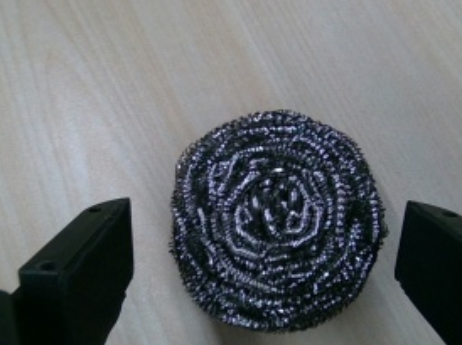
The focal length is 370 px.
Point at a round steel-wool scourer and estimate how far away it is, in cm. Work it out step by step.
Position in the image: (277, 219)
Endpoints: (279, 111), (279, 330)
Span in the image = 330 - 111 = 219 px
Actual span ~ 5.8 cm
Depth = focal length * actual span / span in the image = 370 * 5.8 / 219 = 9.8 cm
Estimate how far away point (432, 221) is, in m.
0.082
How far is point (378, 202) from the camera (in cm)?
9.6
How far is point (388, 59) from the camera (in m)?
0.133
